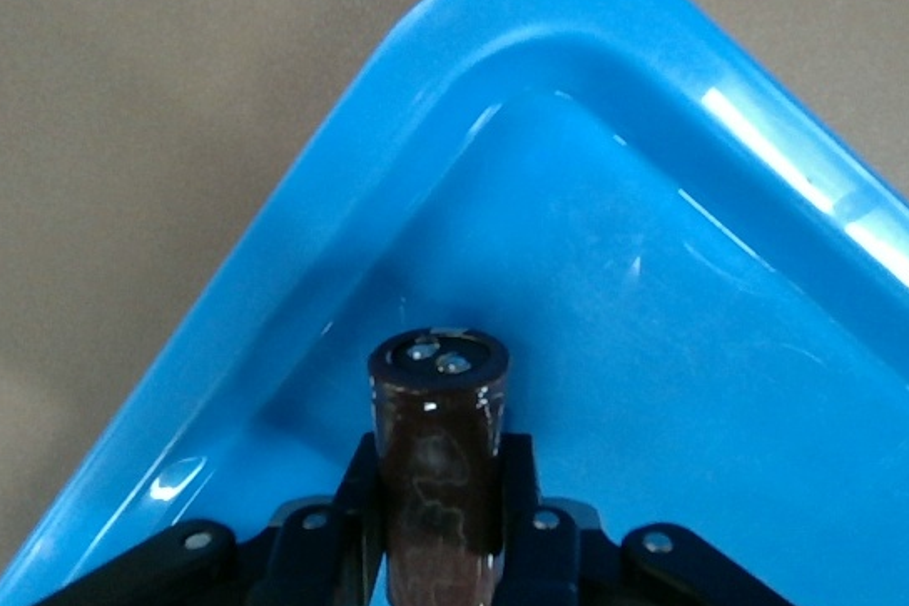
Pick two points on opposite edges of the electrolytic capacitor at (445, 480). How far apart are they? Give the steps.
Real size ≈ 2.4 cm
Edges: (381, 480), (498, 480)
Size in the image = 498 - 381 = 117 px
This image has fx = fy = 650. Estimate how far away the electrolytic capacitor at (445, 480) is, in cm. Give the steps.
Depth = focal length × real size / size in the image = 650 × 2.4 / 117 = 13.3 cm
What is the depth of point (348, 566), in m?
0.11
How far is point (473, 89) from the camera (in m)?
0.12
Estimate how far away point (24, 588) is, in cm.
14.1
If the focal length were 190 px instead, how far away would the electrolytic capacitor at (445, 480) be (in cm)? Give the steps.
Depth = focal length × real size / size in the image = 190 × 2.4 / 117 = 3.9 cm
